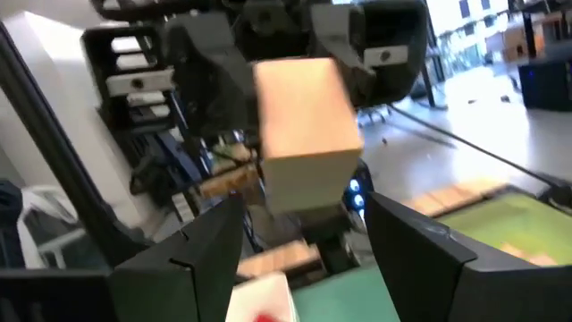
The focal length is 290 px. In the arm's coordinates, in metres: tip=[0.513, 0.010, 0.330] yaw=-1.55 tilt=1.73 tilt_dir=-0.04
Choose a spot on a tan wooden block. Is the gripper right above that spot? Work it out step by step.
Tan wooden block: at (304, 125)
Going straight down, the gripper lands at: (312, 207)
Offset right in the picture ≈ 0.007 m (measured parallel to the ground, though from here the point appears left of the landing spot)
Offset up in the picture ≈ -0.008 m (measured parallel to the ground, though from here the point appears above the landing spot)
Picture right, in the arm's axes = (cos(yaw), sin(yaw)) = (cos(-1.55), sin(-1.55)) = (0.021, -1.000)
Picture up, in the arm's axes = (-sin(yaw), cos(yaw)) = (1.000, 0.021)
Move = offset right · picture right + offset up · picture up = 0.007 · (0.021, -1.000) + (-0.008) · (1.000, 0.021) = (-0.008, -0.007) m
New position = tip + move = (0.513, 0.010) + (-0.008, -0.007) = (0.505, 0.003) m
Distance to move = √((-0.008)² + (-0.007)²) = 0.011 m
Lined up (within 0.02 m)? 0.011 < 0.02, so yes
